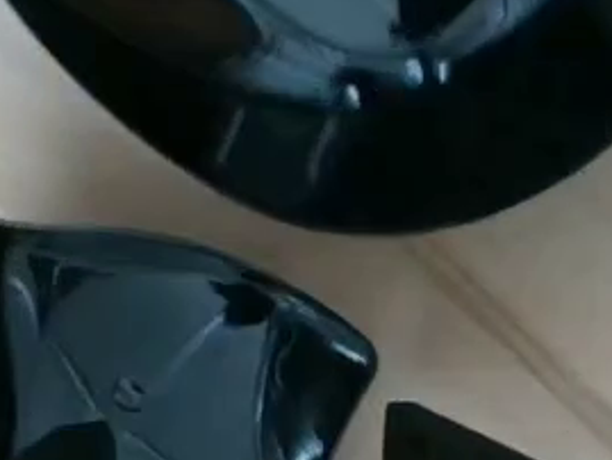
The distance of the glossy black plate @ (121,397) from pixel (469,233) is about 0.07 m.
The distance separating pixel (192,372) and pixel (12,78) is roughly 0.06 m.
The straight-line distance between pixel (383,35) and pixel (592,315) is 0.05 m.
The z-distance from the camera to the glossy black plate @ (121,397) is 0.13 m.
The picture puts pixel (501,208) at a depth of 0.12 m.
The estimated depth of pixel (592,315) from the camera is 0.12 m.
